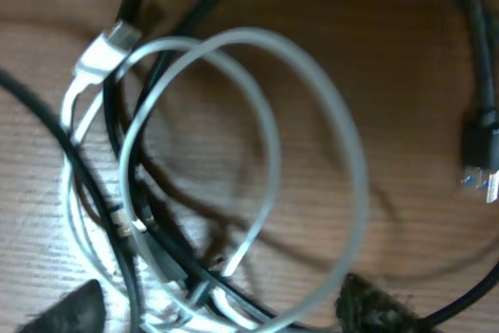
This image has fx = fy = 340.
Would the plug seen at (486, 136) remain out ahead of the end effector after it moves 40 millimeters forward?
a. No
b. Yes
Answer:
b. Yes
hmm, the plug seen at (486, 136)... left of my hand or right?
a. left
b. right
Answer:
b. right
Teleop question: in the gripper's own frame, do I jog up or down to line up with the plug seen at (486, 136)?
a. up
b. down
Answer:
a. up
